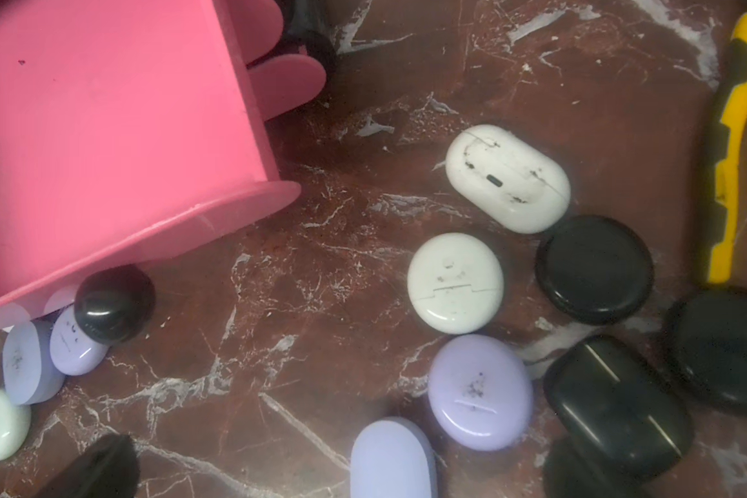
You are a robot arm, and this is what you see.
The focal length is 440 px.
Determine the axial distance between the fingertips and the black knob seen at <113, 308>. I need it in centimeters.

About 7.2 cm.

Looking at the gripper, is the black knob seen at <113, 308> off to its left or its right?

Left.

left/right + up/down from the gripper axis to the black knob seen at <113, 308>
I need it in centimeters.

Left: 8.8 cm, then down: 2.1 cm.

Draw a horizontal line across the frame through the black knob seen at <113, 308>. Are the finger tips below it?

Yes.

